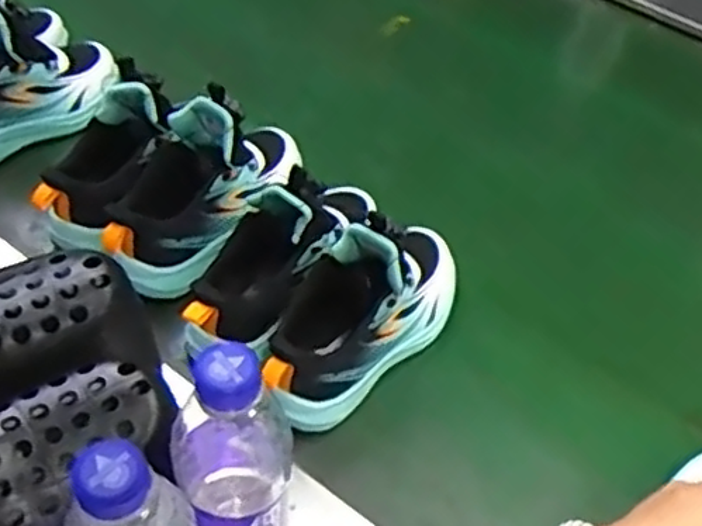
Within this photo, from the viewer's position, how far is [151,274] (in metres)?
0.67

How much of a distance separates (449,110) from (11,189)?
462 mm

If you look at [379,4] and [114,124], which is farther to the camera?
[379,4]

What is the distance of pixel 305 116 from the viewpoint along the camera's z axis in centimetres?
89.0

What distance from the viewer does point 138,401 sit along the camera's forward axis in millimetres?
469

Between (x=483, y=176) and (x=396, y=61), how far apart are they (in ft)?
0.53

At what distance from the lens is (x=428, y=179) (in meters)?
0.91

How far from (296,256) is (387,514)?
0.21 m

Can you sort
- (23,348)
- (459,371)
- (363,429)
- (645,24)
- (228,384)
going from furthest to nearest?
(645,24), (459,371), (363,429), (23,348), (228,384)

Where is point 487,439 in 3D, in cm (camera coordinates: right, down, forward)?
(11.4, 14.8, 69.0)

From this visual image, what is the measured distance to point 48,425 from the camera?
0.45m

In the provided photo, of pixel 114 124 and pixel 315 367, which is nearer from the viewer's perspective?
pixel 315 367

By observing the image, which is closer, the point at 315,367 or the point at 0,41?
the point at 315,367

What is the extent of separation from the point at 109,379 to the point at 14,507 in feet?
0.27

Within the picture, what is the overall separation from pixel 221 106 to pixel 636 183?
0.50 meters

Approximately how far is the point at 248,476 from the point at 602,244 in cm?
52.0

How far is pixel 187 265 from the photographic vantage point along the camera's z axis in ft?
2.23

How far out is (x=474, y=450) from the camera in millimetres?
681

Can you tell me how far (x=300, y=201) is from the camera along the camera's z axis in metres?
0.61

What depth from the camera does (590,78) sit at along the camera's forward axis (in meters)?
1.20

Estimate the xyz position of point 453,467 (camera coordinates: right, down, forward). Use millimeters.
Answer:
(83, 166, 668)

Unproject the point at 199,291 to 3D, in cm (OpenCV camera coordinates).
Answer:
(-10.9, 2.1, 59.3)

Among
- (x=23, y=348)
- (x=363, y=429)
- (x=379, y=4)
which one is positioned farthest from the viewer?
(x=379, y=4)
